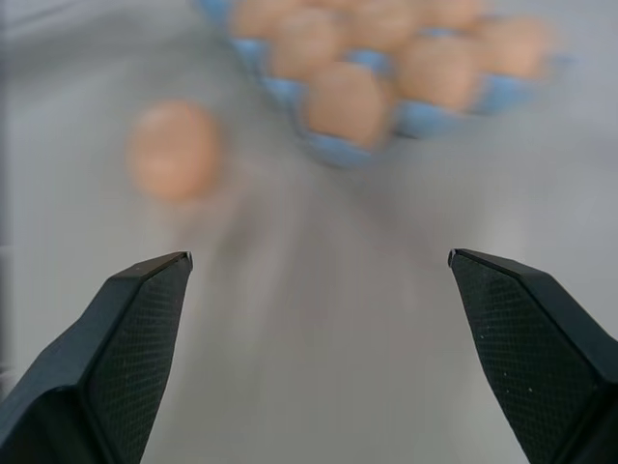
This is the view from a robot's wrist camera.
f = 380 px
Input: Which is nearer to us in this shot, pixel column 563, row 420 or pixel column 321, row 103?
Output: Pixel column 563, row 420 is closer.
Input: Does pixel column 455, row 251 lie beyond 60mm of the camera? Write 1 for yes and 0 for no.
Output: 1
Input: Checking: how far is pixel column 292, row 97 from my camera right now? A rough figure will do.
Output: About 182mm from the camera.
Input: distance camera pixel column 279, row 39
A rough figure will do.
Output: It's roughly 181mm from the lens.
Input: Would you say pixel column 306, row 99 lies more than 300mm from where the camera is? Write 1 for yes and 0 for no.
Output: 0
